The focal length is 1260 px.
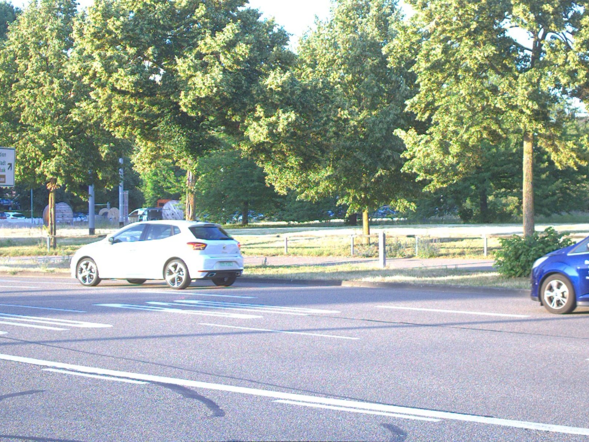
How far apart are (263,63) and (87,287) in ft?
32.0

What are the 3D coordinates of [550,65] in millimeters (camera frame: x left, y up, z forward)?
(-5249, 3151, 25847)

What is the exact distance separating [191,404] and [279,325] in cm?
748

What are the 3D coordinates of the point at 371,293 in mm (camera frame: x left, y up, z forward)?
(-1517, -1402, 24677)

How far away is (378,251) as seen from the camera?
124ft

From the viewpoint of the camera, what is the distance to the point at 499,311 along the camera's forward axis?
20.4m

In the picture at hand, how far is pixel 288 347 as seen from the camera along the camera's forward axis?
48.0ft

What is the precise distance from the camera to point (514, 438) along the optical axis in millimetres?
8690

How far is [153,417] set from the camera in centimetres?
955

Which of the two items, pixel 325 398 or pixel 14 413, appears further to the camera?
pixel 325 398

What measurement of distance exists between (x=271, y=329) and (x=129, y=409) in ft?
23.2

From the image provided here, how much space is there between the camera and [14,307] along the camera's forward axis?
20.7 metres

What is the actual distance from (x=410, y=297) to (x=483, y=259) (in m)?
12.0

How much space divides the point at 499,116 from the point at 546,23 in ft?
10.0

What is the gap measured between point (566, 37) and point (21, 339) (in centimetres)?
1655

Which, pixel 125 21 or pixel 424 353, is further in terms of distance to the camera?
pixel 125 21

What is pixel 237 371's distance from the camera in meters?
12.1

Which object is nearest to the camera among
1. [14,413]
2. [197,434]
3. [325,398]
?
[197,434]

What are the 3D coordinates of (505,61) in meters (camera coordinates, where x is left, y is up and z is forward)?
(-4.30, 3.22, 25.74)

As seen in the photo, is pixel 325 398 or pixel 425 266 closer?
pixel 325 398

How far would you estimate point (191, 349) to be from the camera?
46.4ft

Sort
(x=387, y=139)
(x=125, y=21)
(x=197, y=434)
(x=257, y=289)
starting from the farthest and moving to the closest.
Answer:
(x=387, y=139), (x=125, y=21), (x=257, y=289), (x=197, y=434)

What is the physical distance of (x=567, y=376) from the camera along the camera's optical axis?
39.6 feet
